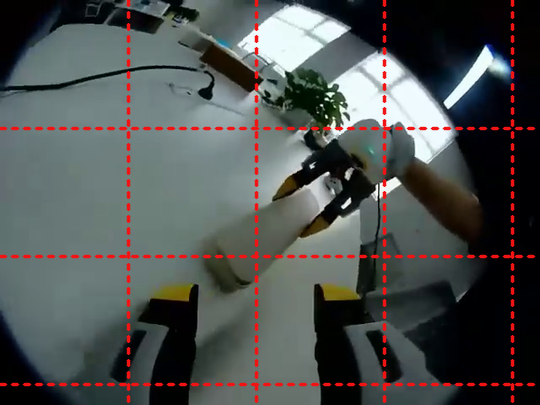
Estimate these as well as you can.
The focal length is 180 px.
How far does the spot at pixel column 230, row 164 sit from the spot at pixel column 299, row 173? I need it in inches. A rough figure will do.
4
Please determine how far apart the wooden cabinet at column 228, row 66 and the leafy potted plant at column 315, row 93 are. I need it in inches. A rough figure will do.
18
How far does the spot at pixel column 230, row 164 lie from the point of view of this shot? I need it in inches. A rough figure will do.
11
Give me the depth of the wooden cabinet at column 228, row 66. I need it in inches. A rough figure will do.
24
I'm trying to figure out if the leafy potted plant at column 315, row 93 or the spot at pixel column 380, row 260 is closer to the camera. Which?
leafy potted plant at column 315, row 93
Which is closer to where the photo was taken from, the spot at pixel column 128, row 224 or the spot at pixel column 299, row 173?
spot at pixel column 128, row 224
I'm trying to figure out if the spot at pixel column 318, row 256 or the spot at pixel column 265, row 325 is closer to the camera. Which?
spot at pixel column 265, row 325
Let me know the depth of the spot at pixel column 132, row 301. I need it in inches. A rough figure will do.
4
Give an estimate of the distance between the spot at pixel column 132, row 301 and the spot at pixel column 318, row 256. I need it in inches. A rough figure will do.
12
